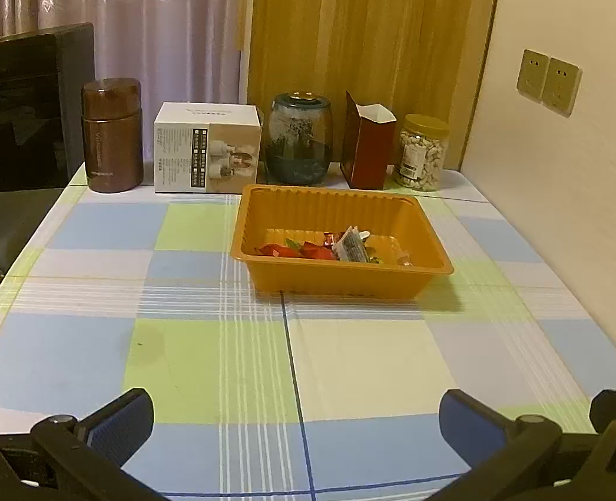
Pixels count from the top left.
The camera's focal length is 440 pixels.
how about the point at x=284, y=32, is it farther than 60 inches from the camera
No
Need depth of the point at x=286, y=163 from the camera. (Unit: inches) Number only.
31.5
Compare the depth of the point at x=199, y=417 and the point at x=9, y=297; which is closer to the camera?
point at x=199, y=417
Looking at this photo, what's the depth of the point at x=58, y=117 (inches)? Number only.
33.1
